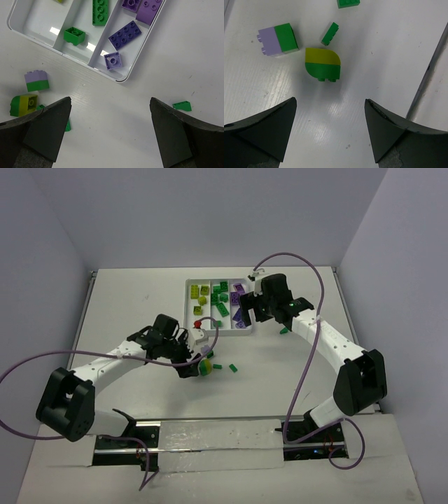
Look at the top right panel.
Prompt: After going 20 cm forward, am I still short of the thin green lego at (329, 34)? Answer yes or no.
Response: no

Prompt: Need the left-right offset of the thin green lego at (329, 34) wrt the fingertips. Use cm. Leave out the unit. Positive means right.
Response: -0.3

